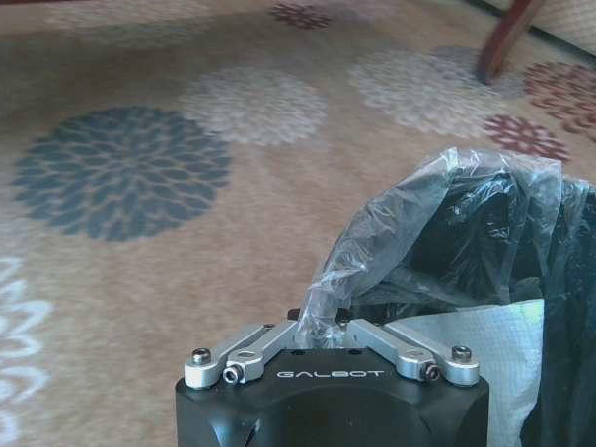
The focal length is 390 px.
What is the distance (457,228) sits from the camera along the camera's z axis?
22.9cm

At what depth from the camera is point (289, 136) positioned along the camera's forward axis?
0.844 m

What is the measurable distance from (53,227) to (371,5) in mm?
1371

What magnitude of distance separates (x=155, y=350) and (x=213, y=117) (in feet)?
1.738

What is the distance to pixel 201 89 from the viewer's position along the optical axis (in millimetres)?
921

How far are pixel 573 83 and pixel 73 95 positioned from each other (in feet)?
4.758

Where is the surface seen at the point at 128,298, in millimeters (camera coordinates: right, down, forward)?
(-237, 105, 543)

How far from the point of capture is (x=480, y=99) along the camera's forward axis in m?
1.087

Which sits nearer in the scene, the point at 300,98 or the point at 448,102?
the point at 300,98

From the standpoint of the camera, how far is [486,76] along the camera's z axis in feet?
3.694

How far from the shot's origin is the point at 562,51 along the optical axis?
1.425 meters

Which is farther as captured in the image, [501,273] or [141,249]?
[141,249]

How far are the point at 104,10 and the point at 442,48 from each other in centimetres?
105.6

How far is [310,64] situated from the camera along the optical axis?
1.080m

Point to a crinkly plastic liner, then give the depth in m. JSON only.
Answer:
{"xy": [414, 221], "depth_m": 0.217}

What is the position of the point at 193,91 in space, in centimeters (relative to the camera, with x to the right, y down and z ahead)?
(-24.3, -30.9, 91.0)

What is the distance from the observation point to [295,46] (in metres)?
1.142

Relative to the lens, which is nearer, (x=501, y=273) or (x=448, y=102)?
(x=501, y=273)
